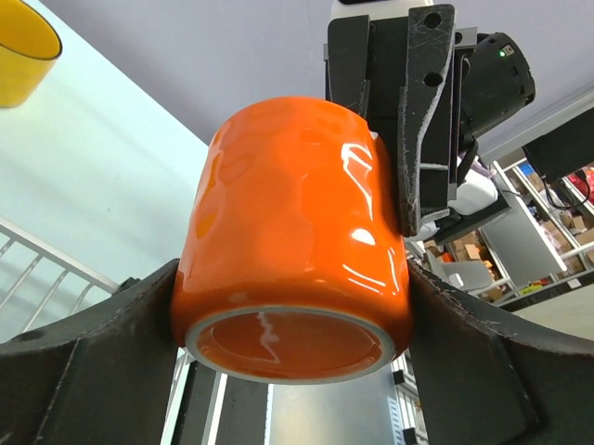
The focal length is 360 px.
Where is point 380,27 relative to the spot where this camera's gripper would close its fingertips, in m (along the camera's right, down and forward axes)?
(0.043, -0.119, 0.034)

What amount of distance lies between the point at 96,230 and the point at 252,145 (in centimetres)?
36.6

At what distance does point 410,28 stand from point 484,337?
0.494ft

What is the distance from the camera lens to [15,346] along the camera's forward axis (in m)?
0.065

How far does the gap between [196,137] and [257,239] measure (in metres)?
0.626

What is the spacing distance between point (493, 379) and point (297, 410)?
52.0cm

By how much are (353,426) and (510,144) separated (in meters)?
0.612

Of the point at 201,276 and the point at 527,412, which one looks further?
the point at 201,276

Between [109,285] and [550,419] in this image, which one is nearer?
[550,419]

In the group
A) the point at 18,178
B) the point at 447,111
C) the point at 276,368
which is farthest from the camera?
the point at 18,178

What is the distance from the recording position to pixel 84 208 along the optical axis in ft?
1.372

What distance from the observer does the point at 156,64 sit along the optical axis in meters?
0.634

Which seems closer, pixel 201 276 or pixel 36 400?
pixel 36 400

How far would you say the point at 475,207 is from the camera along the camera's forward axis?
19.58 inches

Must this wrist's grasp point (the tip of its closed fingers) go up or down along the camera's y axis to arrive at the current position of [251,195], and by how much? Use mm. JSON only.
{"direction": "up", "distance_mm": 27}

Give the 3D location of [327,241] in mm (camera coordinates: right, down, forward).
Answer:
(8, 5, 103)

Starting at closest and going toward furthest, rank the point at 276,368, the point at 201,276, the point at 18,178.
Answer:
the point at 201,276
the point at 276,368
the point at 18,178

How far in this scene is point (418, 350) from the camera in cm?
12.0

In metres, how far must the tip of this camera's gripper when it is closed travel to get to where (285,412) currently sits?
0.439

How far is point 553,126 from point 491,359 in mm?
788

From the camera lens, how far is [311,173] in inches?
4.54

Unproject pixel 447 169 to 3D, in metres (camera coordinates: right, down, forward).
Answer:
(0.076, -0.029, 0.187)

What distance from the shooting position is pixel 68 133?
45.2 centimetres

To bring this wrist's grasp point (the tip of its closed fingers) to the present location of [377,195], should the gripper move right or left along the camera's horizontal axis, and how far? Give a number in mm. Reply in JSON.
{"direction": "right", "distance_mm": 28}

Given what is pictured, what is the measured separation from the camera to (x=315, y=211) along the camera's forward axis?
10.8 centimetres

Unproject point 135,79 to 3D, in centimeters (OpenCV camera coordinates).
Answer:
(-29.6, -26.4, 64.9)

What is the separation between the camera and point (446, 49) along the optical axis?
0.530ft
